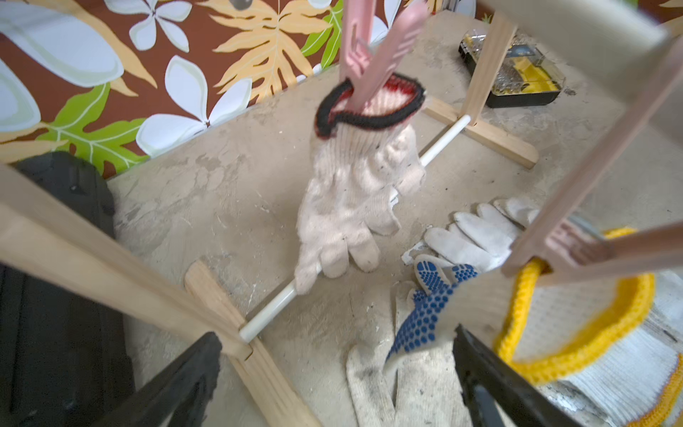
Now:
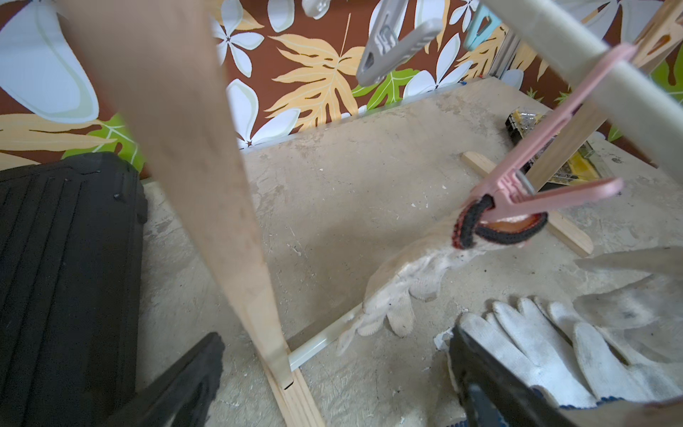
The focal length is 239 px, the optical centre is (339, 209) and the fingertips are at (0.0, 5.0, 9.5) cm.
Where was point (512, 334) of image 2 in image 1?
[472, 236]
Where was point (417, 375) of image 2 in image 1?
[389, 290]
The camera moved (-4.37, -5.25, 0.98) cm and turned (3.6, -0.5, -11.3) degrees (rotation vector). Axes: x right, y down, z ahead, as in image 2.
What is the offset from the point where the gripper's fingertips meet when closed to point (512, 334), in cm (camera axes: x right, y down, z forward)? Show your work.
Match in image 1: (472, 236)
Lens distortion: small, but non-square pixels can throw off triangulation
Depth by eye ≈ 26.3 cm
Right of the camera ≈ 19.1 cm
Down from the camera ≈ 12.9 cm
Offset = (right, down, depth) - fingertips = (19.1, 12.9, 26.3) - (0.0, 5.0, 9.5) = (19.1, 7.9, 16.8) cm
Would the fingertips close on that exact spot? no
